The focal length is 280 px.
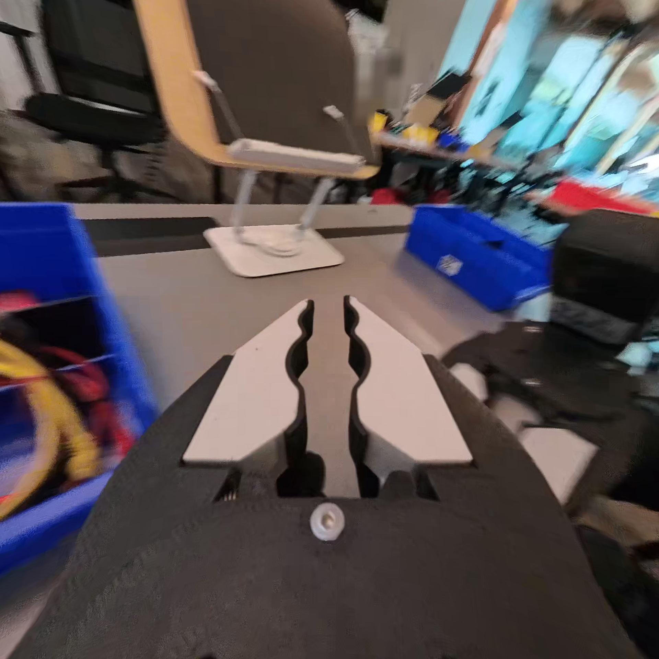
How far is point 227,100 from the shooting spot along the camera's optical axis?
1.149ft

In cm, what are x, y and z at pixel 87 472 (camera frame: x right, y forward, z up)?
(-16.5, 18.9, -9.8)

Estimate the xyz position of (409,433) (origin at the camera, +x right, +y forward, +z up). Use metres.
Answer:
(0.020, 0.069, -0.026)

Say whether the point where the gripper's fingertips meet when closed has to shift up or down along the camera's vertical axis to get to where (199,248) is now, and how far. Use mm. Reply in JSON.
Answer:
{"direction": "up", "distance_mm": 123}

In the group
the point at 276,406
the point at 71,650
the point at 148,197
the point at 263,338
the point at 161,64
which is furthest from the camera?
the point at 148,197

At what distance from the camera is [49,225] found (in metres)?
0.29

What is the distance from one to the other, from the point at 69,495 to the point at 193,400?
0.16 metres

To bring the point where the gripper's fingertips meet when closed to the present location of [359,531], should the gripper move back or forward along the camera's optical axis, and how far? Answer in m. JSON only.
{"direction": "back", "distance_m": 0.104}

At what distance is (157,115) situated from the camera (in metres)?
1.62

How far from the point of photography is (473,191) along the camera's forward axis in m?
3.93

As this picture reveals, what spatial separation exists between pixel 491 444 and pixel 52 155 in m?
3.30

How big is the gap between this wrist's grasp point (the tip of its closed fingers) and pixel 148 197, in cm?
245.9

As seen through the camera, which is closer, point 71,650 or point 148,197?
point 71,650

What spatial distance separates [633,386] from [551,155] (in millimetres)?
5529

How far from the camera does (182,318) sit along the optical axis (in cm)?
35.0

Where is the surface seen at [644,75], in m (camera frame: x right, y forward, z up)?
(5.085, 4.459, 4.094)

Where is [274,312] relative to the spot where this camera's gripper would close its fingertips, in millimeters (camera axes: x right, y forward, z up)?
(-80, 249, 10)

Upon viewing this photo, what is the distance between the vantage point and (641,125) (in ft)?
14.80

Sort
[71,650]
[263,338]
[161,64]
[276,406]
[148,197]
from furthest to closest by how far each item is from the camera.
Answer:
[148,197]
[161,64]
[263,338]
[276,406]
[71,650]

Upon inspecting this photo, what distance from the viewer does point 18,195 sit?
140.1cm

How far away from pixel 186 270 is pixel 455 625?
1.539ft

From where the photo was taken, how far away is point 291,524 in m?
0.05

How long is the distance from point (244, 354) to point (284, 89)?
1.528ft

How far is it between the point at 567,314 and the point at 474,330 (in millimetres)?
351

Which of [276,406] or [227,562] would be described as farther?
[276,406]

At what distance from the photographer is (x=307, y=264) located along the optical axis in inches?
20.14

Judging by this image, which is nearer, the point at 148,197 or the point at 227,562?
the point at 227,562
